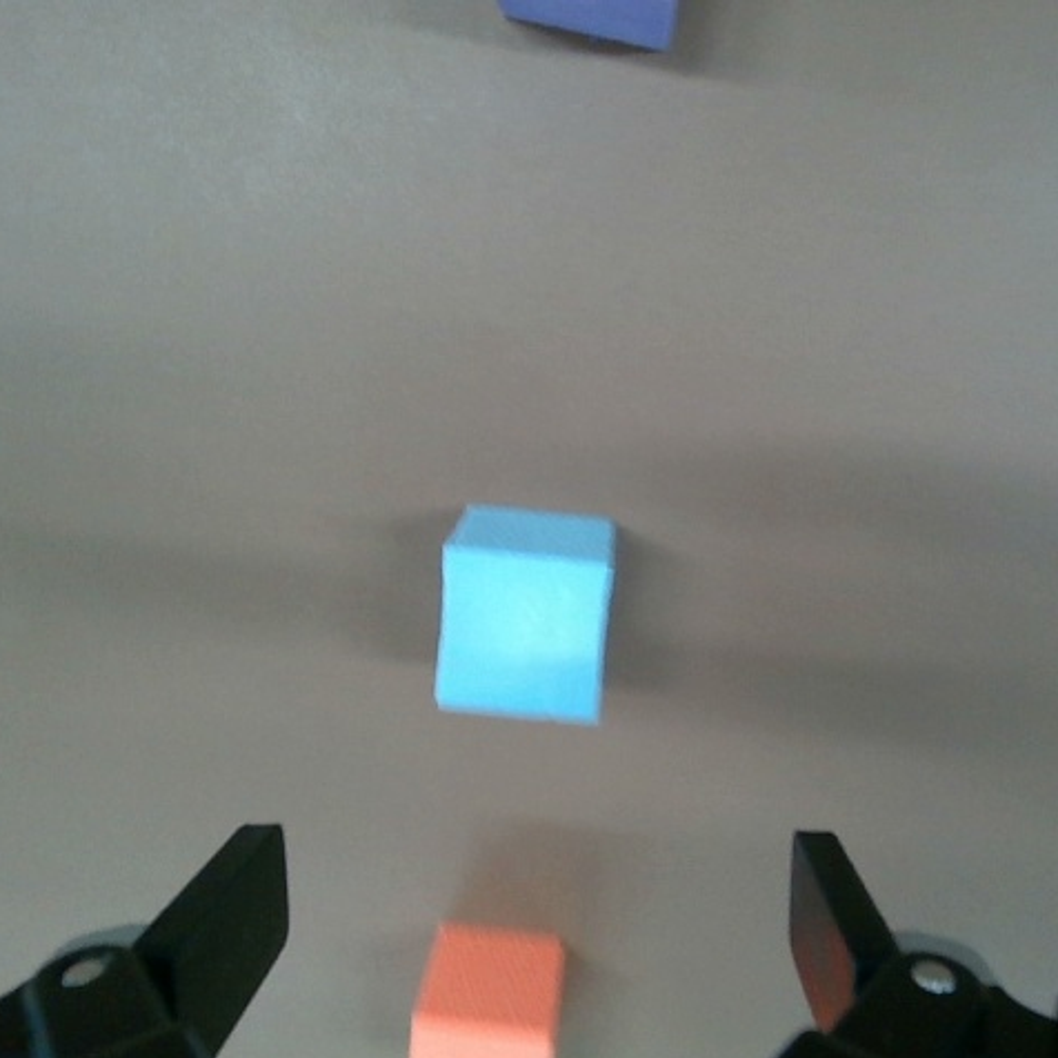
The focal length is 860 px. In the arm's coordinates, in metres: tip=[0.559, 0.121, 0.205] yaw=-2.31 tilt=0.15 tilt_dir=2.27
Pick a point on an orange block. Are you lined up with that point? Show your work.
Orange block: at (490, 1003)
Where the gripper would land: (577, 598)
Error right in the picture ~ -0.042 m
Error up in the picture ~ -0.197 m
Picture right, in the arm's axes = (cos(yaw), sin(yaw)) = (cos(-2.31), sin(-2.31)) = (-0.674, -0.739)
Picture up, in the arm's axes = (-sin(yaw), cos(yaw)) = (0.739, -0.674)
Move = error right * picture right + error up * picture up = -0.042 * (-0.674, -0.739) + (-0.197) * (0.739, -0.674) = (-0.117, 0.164) m
New position = tip + move = (0.559, 0.121) + (-0.117, 0.164) = (0.442, 0.285) m
Distance to move = sqrt((-0.117)**2 + 0.164**2) = 0.201 m
Lined up (within 0.02 m)? 0.201 >= 0.02, so no
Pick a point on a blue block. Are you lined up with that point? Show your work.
Blue block: at (527, 616)
Where the gripper would land: (577, 598)
Error right in the picture ~ -0.017 m
Error up in the picture ~ -0.006 m
Picture right, in the arm's axes = (cos(yaw), sin(yaw)) = (cos(-2.31), sin(-2.31)) = (-0.674, -0.739)
Picture up, in the arm's axes = (-sin(yaw), cos(yaw)) = (0.739, -0.674)
Move = error right * picture right + error up * picture up = -0.017 * (-0.674, -0.739) + (-0.006) * (0.739, -0.674) = (0.007, 0.017) m
New position = tip + move = (0.559, 0.121) + (0.007, 0.017) = (0.566, 0.138) m
Distance to move = sqrt(0.007**2 + 0.017**2) = 0.018 m
Lined up (within 0.02 m)? 0.018 < 0.02, so yes
